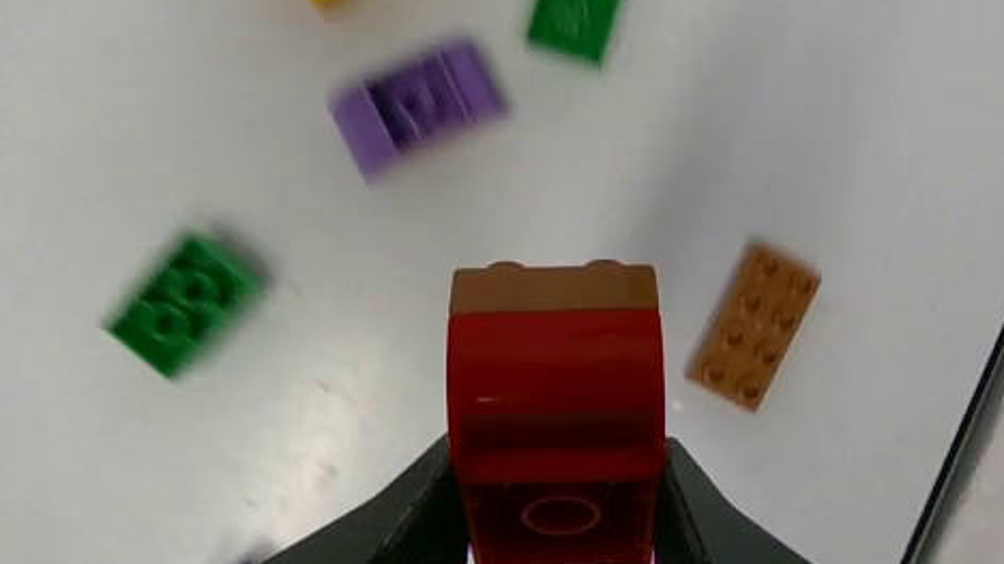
If the robot picked up the red lego at pixel x=552, y=346, it would carry it to the purple brick at pixel x=395, y=110 by moving it to the left in the frame.
the red lego at pixel x=552, y=346 is the destination; in depth from the camera, the purple brick at pixel x=395, y=110 goes closer
In this shot, the vertical image direction of the red lego at pixel x=552, y=346 with respect to the purple brick at pixel x=395, y=110 is down.
